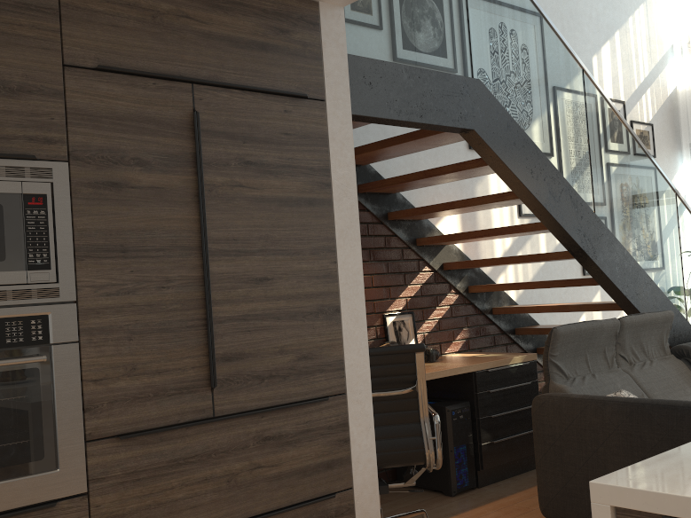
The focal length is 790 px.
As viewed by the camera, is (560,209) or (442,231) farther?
(442,231)

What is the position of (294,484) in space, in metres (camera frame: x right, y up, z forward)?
(-0.19, -0.82, 2.86)

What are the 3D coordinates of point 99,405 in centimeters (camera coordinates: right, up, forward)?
(-75, -45, 240)

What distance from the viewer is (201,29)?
275 cm

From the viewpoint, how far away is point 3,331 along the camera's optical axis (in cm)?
224

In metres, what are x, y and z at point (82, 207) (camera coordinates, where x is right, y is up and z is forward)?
(-0.81, 0.16, 2.42)

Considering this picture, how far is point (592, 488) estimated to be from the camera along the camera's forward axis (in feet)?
4.95

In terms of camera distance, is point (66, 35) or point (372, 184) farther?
point (372, 184)

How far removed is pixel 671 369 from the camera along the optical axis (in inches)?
184

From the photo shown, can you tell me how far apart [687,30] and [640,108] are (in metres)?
1.10

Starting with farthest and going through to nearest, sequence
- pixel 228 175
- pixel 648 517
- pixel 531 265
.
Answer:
pixel 531 265, pixel 228 175, pixel 648 517

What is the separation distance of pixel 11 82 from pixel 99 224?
49cm

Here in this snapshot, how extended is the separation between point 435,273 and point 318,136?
2568mm

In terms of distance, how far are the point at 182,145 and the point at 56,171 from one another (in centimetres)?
45

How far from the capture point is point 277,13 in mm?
2977

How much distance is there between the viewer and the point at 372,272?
506 cm

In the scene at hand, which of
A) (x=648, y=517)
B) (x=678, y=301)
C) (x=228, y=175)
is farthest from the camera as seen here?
(x=678, y=301)

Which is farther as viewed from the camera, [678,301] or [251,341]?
[678,301]

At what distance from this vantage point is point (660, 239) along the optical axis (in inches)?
205

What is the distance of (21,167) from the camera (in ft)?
7.58

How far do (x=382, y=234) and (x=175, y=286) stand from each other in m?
2.68

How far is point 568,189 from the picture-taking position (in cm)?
446

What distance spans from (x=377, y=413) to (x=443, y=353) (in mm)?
1979
